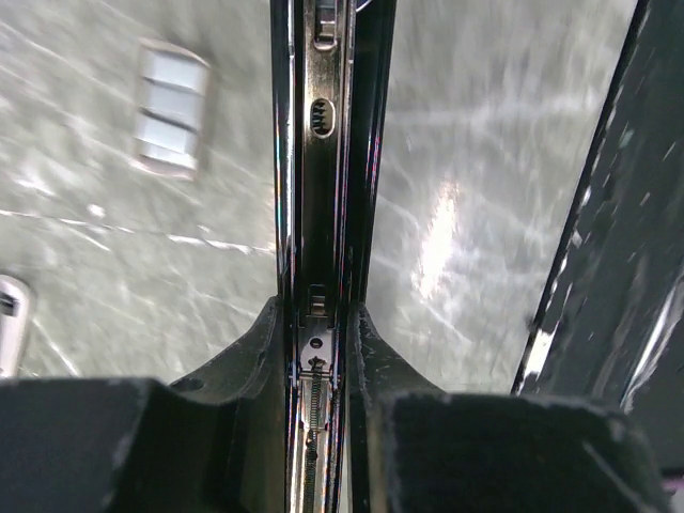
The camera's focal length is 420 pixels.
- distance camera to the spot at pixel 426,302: 24.1 cm
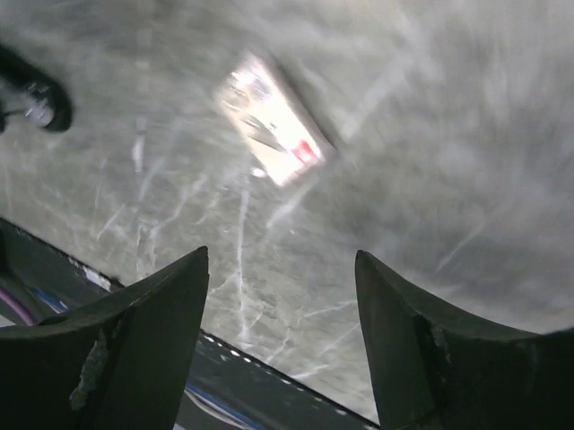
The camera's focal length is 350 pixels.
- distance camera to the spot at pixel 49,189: 27.7 cm
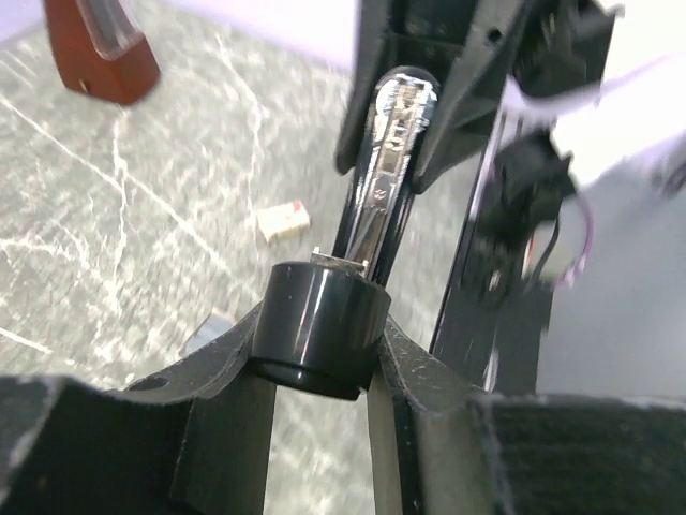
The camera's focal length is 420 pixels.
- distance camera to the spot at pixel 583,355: 47.1 cm
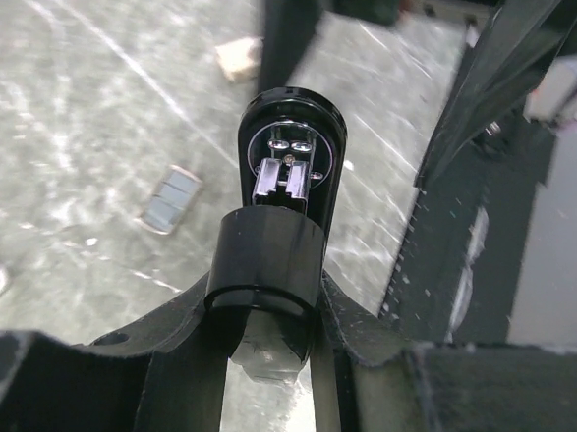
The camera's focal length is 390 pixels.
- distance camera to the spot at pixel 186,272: 33.1 cm
